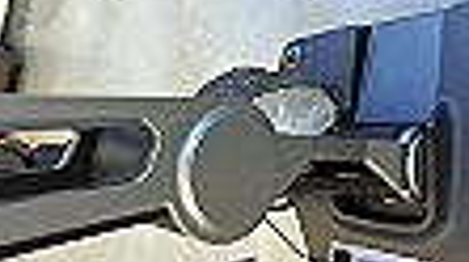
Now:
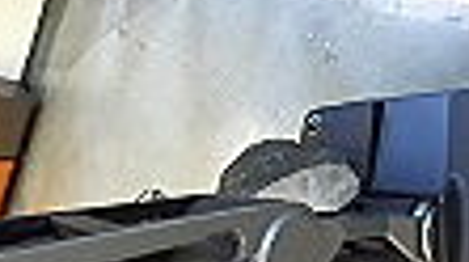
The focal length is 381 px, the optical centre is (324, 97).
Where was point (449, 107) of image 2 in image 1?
[443, 26]
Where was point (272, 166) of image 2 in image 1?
[236, 91]
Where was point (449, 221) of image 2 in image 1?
[439, 149]
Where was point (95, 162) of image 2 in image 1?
hidden
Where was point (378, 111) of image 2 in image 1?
[362, 39]
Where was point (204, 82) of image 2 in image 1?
[183, 28]
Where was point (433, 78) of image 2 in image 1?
[425, 5]
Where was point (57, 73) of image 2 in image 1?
[35, 31]
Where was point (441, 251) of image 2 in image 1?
[429, 181]
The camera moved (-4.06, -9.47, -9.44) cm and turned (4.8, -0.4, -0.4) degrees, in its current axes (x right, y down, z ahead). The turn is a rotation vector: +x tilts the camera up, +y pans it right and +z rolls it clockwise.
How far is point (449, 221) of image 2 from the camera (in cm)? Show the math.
In image 1: (439, 149)
Lens distortion: small
With the camera's turn undone = (439, 149) rotated by (-4.8, 0.4, 0.4) degrees = (443, 183)
Shift in y = 183 - 221 = -38 px
Pixels from centre = 183 - 97 = 86 px
Depth = (focal length * move down - pixels from centre * move ahead) / shift = (381 * (-9.47) - 86 * (-9.44)) / (-38) = (-3608.07 - (-811.84)) / (-38) = -2796.23 / (-38) = 73.6 cm
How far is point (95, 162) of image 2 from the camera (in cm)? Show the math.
In image 1: hidden, so can't triangulate
Estimated depth ≈ 232.3 cm
